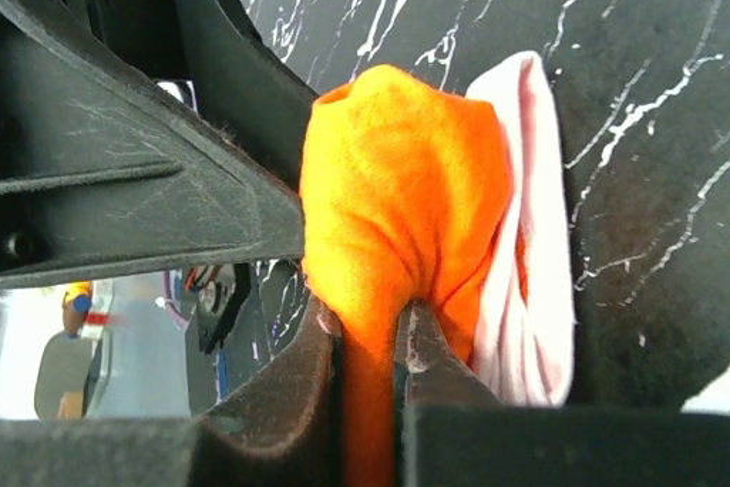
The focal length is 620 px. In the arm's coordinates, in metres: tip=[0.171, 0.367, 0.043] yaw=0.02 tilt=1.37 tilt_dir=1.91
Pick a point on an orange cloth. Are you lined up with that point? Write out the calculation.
Orange cloth: pixel (404, 153)
Going straight down, the gripper lands at: (495, 325)
Error right in the picture ≈ 0.022 m, ignoring height (the point only appears left of the landing spot because of the viewpoint)
Error up in the picture ≈ 0.032 m
Picture right, in the arm's axes = (cos(yaw), sin(yaw)) = (cos(0.02), sin(0.02)) = (1.000, 0.020)
Picture up, in the arm's axes = (-sin(yaw), cos(yaw)) = (-0.020, 1.000)
Move = error right × picture right + error up × picture up = 0.022 × (1.000, 0.020) + 0.032 × (-0.020, 1.000) = (0.021, 0.032) m
New position = tip + move = (0.171, 0.367) + (0.021, 0.032) = (0.192, 0.399) m
Length of the move = √(0.021² + 0.032²) = 0.038 m
Lined up (within 0.02 m)? 0.038 ≥ 0.02, so no
